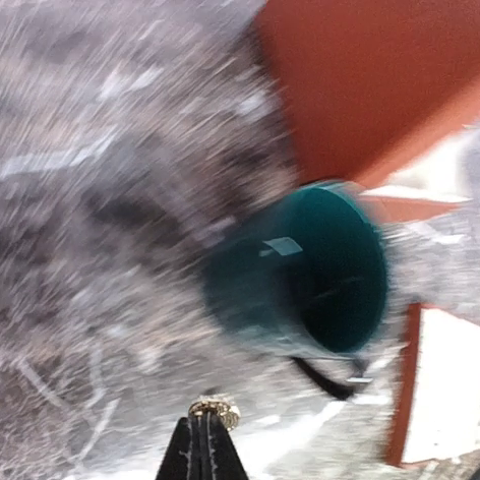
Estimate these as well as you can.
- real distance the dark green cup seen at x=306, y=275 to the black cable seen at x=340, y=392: 4.1 inches.
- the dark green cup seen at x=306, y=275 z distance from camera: 9.2 inches.
